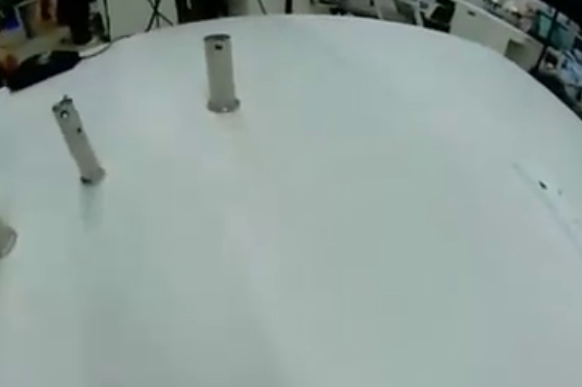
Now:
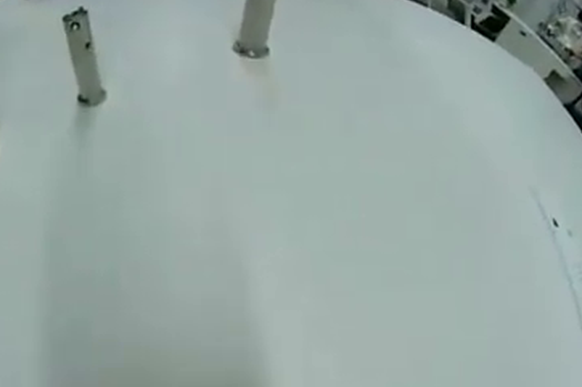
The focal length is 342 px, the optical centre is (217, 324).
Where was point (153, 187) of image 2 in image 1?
[162, 246]
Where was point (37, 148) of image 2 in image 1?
[53, 229]
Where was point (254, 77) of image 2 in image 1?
[231, 130]
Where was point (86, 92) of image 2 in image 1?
[86, 173]
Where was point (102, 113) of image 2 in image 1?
[104, 189]
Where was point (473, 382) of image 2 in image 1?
[495, 357]
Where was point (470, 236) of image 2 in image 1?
[460, 223]
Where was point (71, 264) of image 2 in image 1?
[102, 324]
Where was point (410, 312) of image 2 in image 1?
[418, 306]
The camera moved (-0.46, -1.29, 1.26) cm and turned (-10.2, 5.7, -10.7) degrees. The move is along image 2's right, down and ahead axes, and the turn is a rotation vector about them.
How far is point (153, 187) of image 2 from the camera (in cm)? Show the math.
In image 1: (162, 246)
Lens distortion: too large to triangulate
Depth: about 15.1 cm
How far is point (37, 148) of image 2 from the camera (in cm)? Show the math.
In image 1: (53, 229)
Lens distortion: too large to triangulate
Depth: about 15.3 cm
